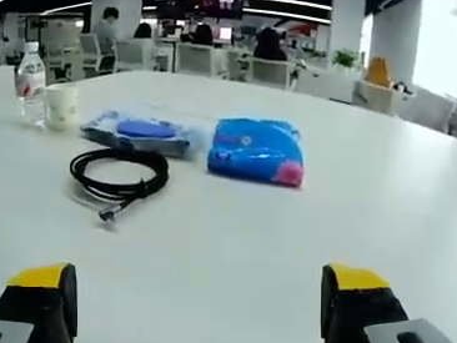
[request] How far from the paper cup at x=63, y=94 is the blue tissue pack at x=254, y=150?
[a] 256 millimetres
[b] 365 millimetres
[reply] [b] 365 millimetres
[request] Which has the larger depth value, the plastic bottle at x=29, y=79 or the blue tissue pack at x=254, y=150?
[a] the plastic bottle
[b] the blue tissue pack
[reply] [a] the plastic bottle
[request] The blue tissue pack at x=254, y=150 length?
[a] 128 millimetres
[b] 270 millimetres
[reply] [a] 128 millimetres
